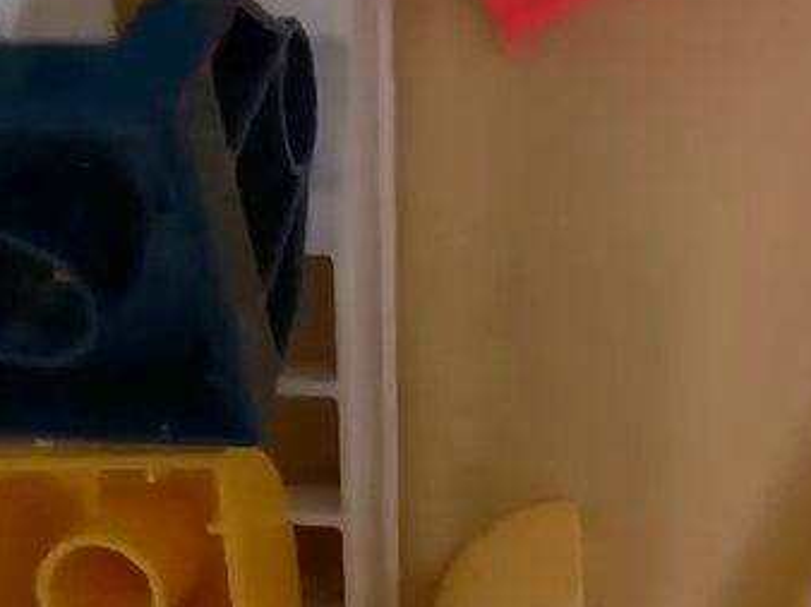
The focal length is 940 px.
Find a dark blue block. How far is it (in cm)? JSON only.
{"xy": [46, 241], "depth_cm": 6.6}
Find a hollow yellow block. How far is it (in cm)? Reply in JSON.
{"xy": [116, 589], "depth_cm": 9.6}
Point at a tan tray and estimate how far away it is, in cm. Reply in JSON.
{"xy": [713, 229], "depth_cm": 11.4}
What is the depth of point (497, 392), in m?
0.122
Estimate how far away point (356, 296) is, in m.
0.103
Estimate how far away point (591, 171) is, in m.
0.113
